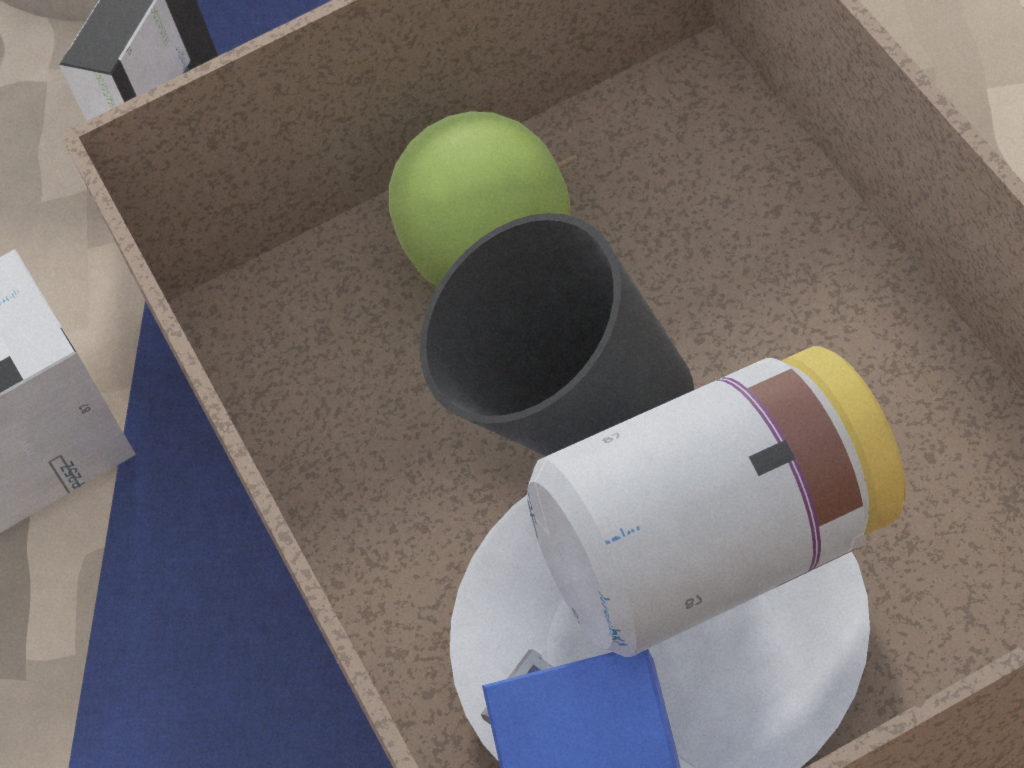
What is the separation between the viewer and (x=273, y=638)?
34.86 inches

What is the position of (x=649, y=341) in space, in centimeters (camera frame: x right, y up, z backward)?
(5.1, 1.6, -81.8)

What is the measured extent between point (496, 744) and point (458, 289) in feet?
0.589

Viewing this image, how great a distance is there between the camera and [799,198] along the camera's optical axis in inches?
37.87

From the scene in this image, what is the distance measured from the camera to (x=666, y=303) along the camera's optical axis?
94.2cm

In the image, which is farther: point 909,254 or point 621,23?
point 621,23

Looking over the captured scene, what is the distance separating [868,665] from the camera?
833mm

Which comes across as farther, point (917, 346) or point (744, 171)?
point (744, 171)

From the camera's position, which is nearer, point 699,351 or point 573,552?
point 573,552

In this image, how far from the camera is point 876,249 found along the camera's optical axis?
940mm

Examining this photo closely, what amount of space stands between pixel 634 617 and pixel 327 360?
0.266 m

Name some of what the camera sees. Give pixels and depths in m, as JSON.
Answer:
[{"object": "jar", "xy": [715, 498], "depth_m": 0.737}]

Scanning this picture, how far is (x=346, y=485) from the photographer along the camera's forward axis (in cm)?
91.7

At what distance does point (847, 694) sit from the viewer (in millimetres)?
804

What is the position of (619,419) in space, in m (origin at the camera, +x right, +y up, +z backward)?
(0.040, -0.013, -0.819)

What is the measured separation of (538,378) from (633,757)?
0.179 metres

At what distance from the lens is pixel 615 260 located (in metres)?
0.801

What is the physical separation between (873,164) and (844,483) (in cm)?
21.7
